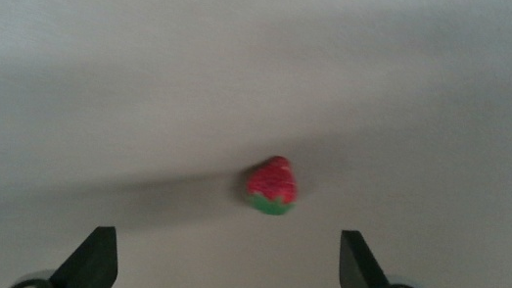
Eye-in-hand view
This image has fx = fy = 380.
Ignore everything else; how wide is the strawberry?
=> 1.2 in
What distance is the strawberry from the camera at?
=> 9.3 in
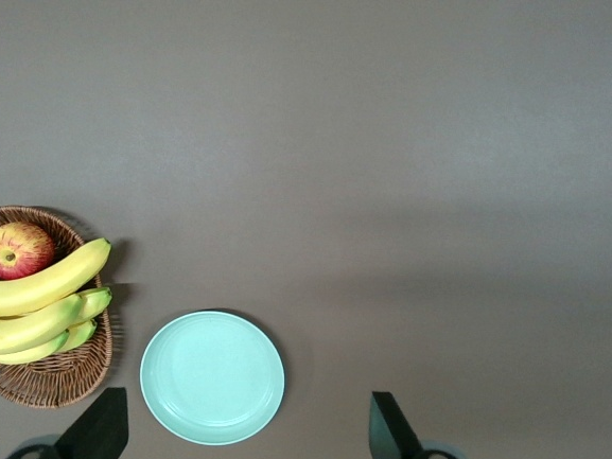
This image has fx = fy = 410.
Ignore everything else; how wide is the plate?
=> 7.8 in
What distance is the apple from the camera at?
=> 19.1 in
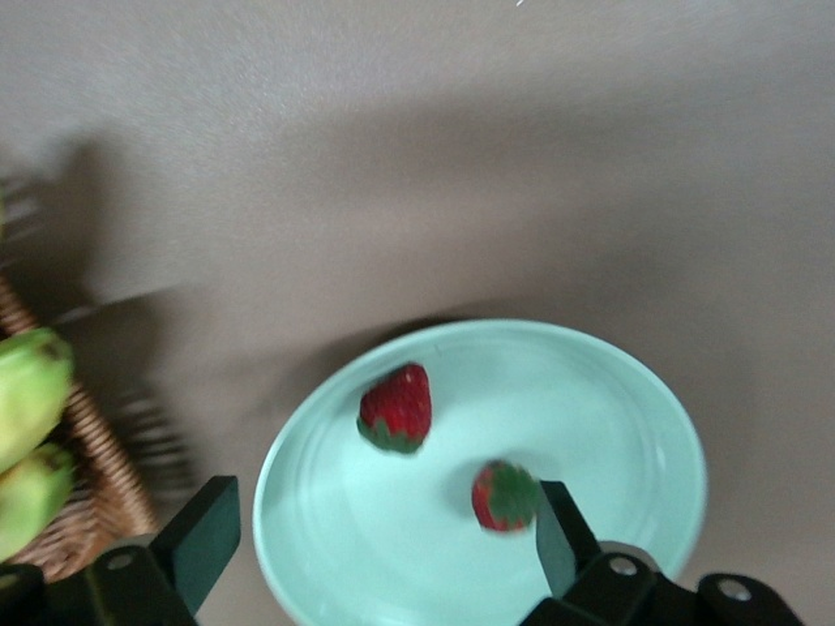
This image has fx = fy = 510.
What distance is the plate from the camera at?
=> 9.9 in
